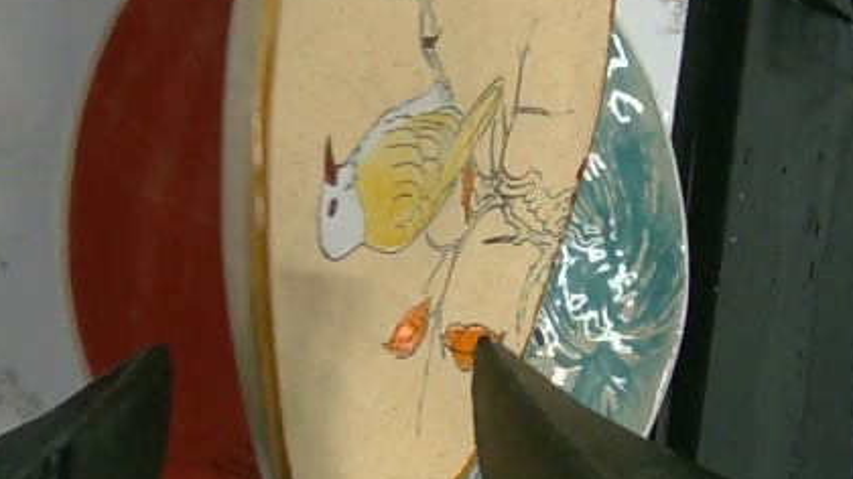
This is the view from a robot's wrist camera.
I want to know how far the bird plate located at column 421, row 29 is from the camera. Report lengths in inches. Answer in JSON.
Answer: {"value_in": 6}
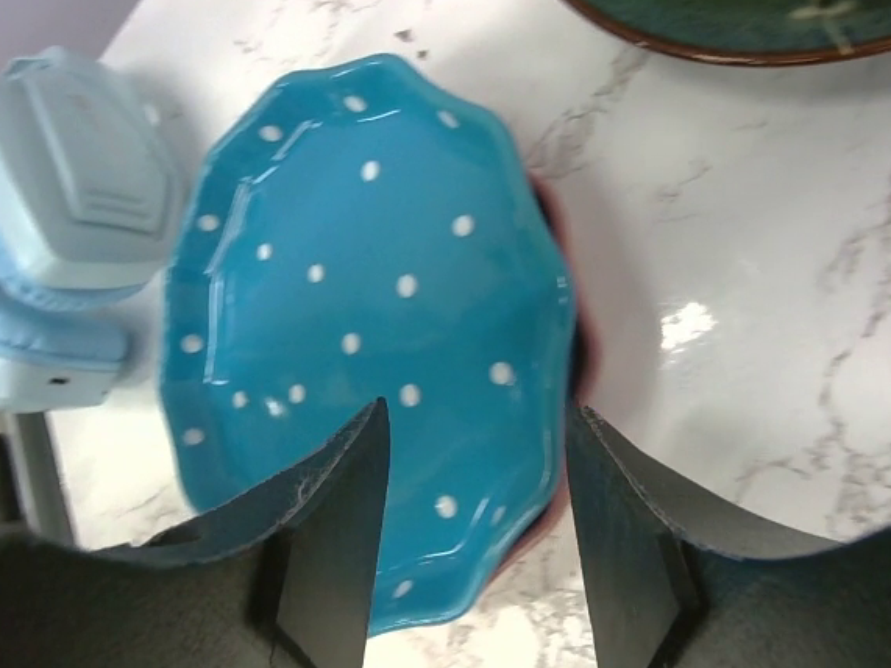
I want to know how far the plate located at column 369, row 255 is from the camera. Report lengths in inches. Answer in JSON.
Answer: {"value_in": 9}
